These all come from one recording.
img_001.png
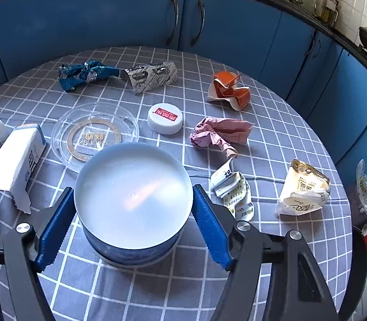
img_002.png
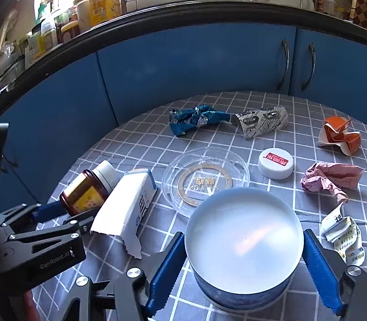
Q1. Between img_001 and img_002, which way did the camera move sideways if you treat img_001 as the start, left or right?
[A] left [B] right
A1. [A]

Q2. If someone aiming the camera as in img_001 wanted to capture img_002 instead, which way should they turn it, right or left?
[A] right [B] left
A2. [B]

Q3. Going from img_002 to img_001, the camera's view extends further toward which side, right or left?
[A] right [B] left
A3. [A]

